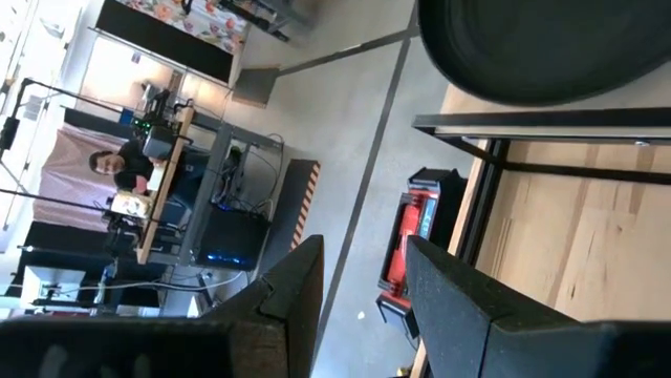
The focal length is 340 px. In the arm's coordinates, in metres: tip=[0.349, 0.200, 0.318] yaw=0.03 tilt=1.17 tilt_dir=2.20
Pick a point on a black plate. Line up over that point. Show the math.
Black plate: pixel (529, 53)
Where the gripper would land: (667, 332)
Offset right in the picture: about 0.027 m (measured in the arm's xy plane; from this camera angle, the point appears left of the landing spot)
Offset up in the picture: about 0.188 m
Picture right, in the arm's axes = (cos(yaw), sin(yaw)) = (cos(0.03), sin(0.03)) = (1.000, 0.030)
Picture up, in the arm's axes = (-sin(yaw), cos(yaw)) = (-0.030, 1.000)
Move = offset right * picture right + offset up * picture up = 0.027 * (1.000, 0.030) + 0.188 * (-0.030, 1.000) = (0.021, 0.189) m
Target = tip + move = (0.349, 0.200) + (0.021, 0.189) = (0.370, 0.389) m
Length of the move = sqrt(0.021^2 + 0.189^2) = 0.190 m
Lined up already (within 0.02 m)? 0.190 >= 0.02, so no
